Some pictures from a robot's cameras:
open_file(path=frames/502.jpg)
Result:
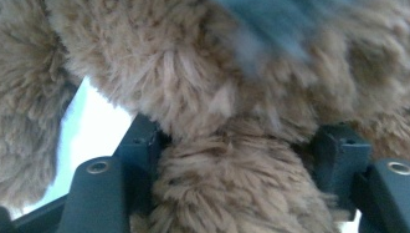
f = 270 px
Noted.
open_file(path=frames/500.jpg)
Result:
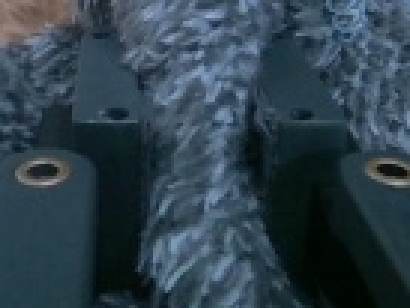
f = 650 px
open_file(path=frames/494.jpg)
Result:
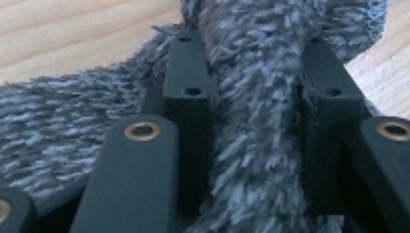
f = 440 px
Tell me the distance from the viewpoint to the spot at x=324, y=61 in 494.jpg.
Roughly 0.095 metres

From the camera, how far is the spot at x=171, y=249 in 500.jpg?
Roughly 0.085 metres

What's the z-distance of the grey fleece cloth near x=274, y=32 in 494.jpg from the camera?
Roughly 0.093 metres

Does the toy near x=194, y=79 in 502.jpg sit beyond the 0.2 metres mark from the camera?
No

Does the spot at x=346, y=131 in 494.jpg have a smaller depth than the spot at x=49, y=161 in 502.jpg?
Yes

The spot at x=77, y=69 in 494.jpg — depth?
Roughly 0.150 metres

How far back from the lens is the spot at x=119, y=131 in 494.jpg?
Roughly 0.077 metres

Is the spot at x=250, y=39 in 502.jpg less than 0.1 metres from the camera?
Yes

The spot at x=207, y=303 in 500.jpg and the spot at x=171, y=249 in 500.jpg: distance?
Roughly 0.008 metres

